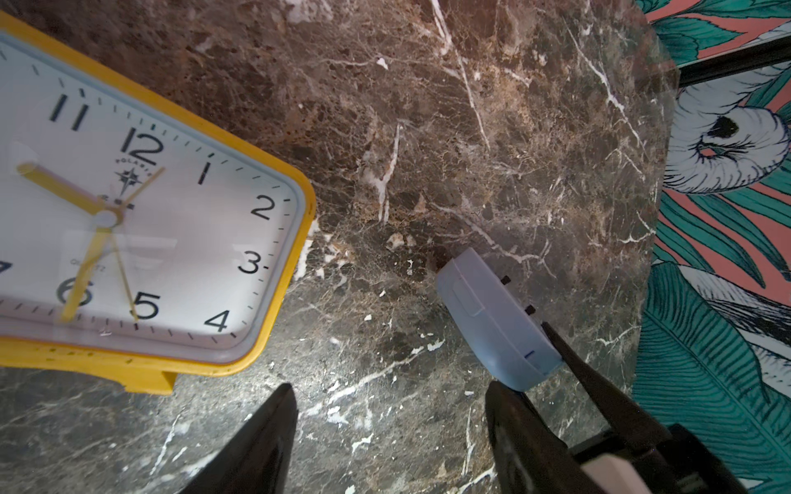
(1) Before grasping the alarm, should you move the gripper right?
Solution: No
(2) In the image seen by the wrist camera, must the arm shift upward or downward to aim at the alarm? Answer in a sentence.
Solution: Shift up, then it points at the alarm.
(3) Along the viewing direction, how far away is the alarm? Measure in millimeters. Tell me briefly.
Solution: Around 118 millimetres.
